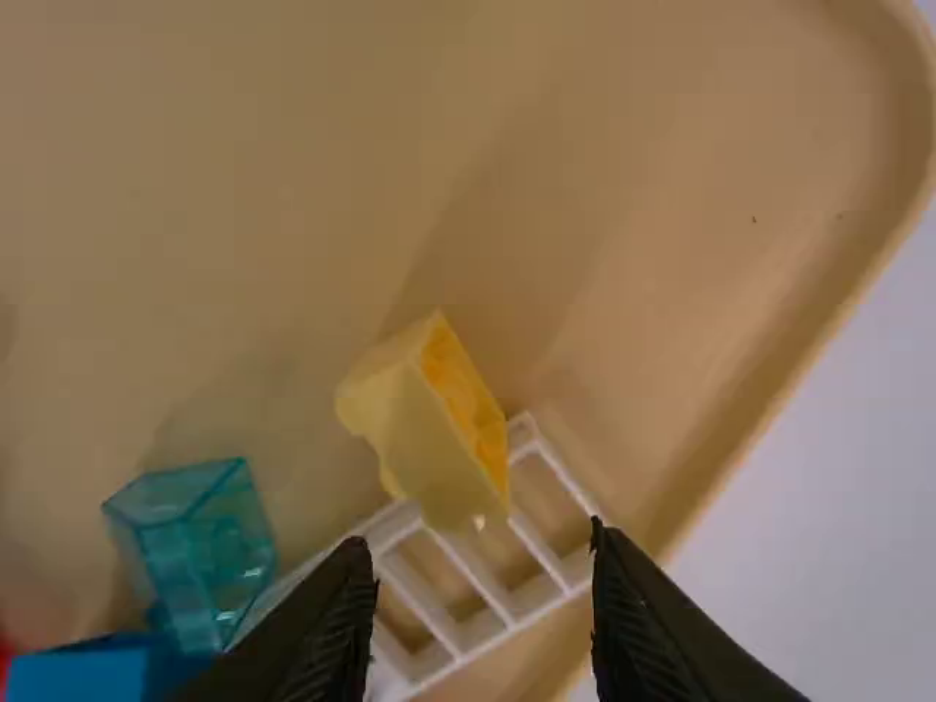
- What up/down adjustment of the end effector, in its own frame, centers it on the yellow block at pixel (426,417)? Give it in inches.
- 1.0 in up
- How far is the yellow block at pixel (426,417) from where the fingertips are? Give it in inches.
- Approximately 1.1 in
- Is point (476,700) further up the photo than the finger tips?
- No
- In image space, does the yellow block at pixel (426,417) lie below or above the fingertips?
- Above
